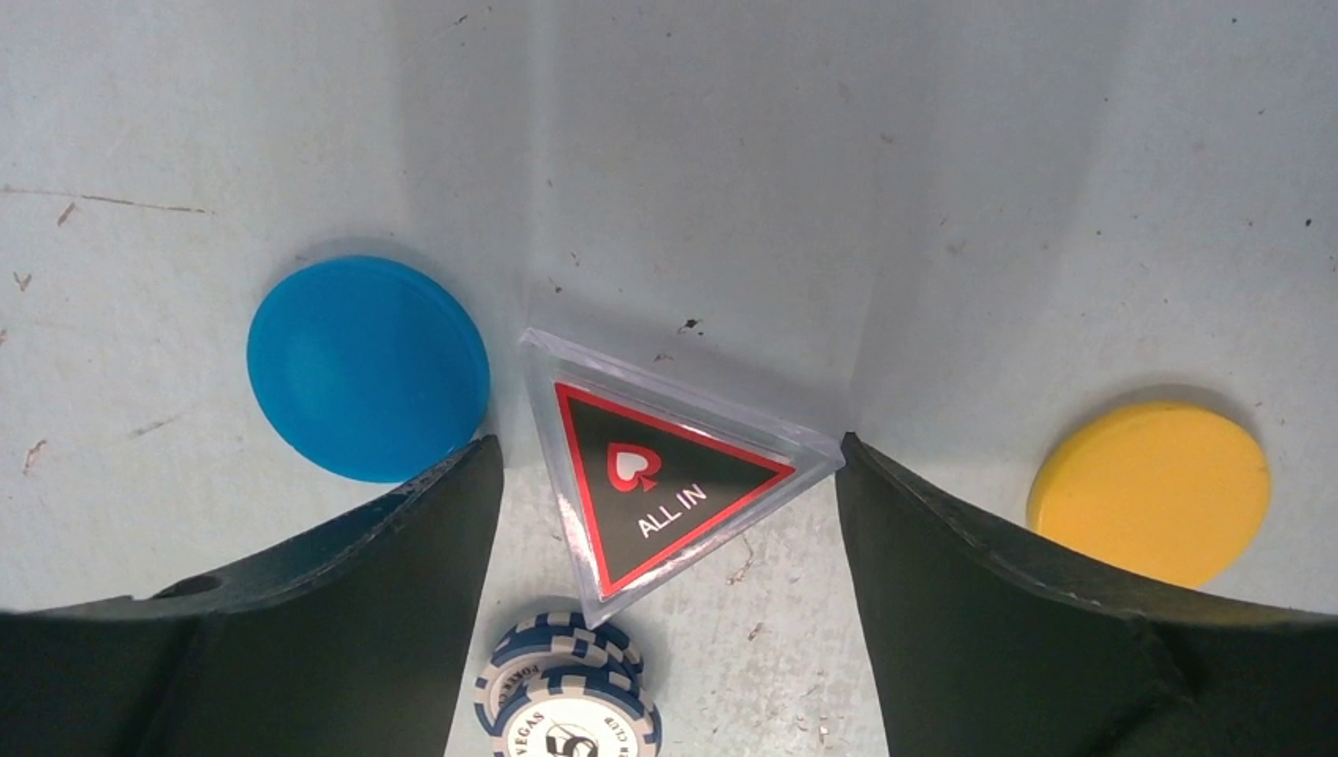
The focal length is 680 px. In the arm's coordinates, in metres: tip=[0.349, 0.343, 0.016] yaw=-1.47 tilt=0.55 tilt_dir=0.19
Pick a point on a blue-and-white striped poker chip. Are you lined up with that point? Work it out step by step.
Blue-and-white striped poker chip: at (583, 713)
Going straight down, the gripper lands at: (667, 455)
Gap right in the picture ≈ -0.019 m
Gap up in the picture ≈ -0.062 m
Picture right, in the arm's axes = (cos(yaw), sin(yaw)) = (cos(-1.47), sin(-1.47)) = (0.101, -0.995)
Picture up, in the arm's axes = (-sin(yaw), cos(yaw)) = (0.995, 0.101)
Move = gap right * picture right + gap up * picture up = -0.019 * (0.101, -0.995) + (-0.062) * (0.995, 0.101) = (-0.064, 0.013) m
Goal = tip + move = (0.349, 0.343) + (-0.064, 0.013) = (0.285, 0.356) m
Distance to move = sqrt((-0.064)^2 + 0.013^2) = 0.065 m
Lined up (within 0.02 m)? 0.065 >= 0.02, so no
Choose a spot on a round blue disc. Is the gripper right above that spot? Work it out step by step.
Round blue disc: at (365, 346)
Going straight down, the gripper lands at: (667, 455)
Gap right in the picture ≈ -0.063 m
Gap up in the picture ≈ 0.024 m
Picture right, in the arm's axes = (cos(yaw), sin(yaw)) = (cos(-1.47), sin(-1.47)) = (0.101, -0.995)
Picture up, in the arm's axes = (-sin(yaw), cos(yaw)) = (0.995, 0.101)
Move = gap right * picture right + gap up * picture up = -0.063 * (0.101, -0.995) + 0.024 * (0.995, 0.101) = (0.018, 0.065) m
Goal = tip + move = (0.349, 0.343) + (0.018, 0.065) = (0.367, 0.408) m
Distance to move = sqrt(0.018^2 + 0.065^2) = 0.067 m
Lined up (within 0.02 m)? 0.067 >= 0.02, so no
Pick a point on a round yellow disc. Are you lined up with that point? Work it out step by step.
Round yellow disc: at (1149, 489)
Going straight down, the gripper lands at: (667, 455)
Gap right in the picture ≈ 0.107 m
Gap up in the picture ≈ -0.008 m
Picture right, in the arm's axes = (cos(yaw), sin(yaw)) = (cos(-1.47), sin(-1.47)) = (0.101, -0.995)
Picture up, in the arm's axes = (-sin(yaw), cos(yaw)) = (0.995, 0.101)
Move = gap right * picture right + gap up * picture up = 0.107 * (0.101, -0.995) + (-0.008) * (0.995, 0.101) = (0.003, -0.107) m
Goal = tip + move = (0.349, 0.343) + (0.003, -0.107) = (0.352, 0.236) m
Distance to move = sqrt(0.003^2 + (-0.107)^2) = 0.107 m
Lined up (within 0.02 m)? 0.107 >= 0.02, so no
